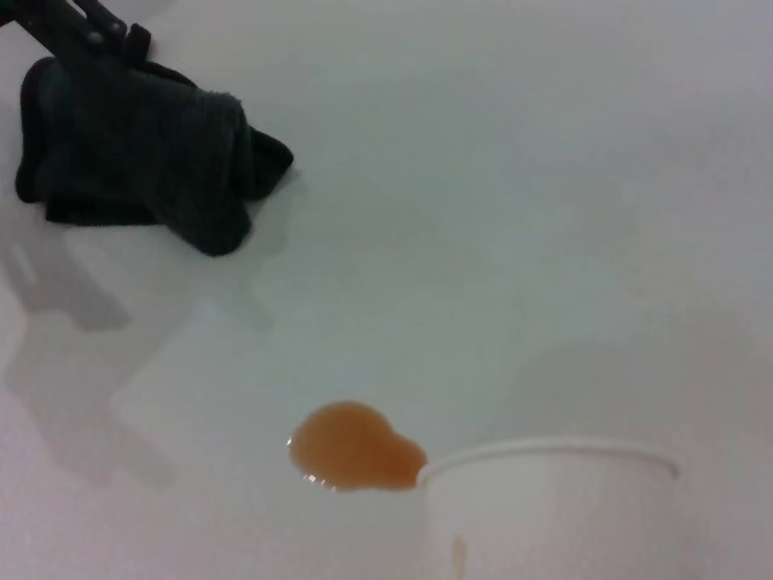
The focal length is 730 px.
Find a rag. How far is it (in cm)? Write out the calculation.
Pixel: (134, 158)
Edge pixels: (28, 73), (245, 236)
Apparent span = √((245 - 28)² + (236 - 73)²) = 271 px
Physical span ≈ 11.3 cm
Distance from the camera = focal length · physical span / apparent span = 730 · 11.3 / 271 = 30.4 cm
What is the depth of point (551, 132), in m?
0.343
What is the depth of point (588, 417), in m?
0.263
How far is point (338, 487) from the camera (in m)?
0.244
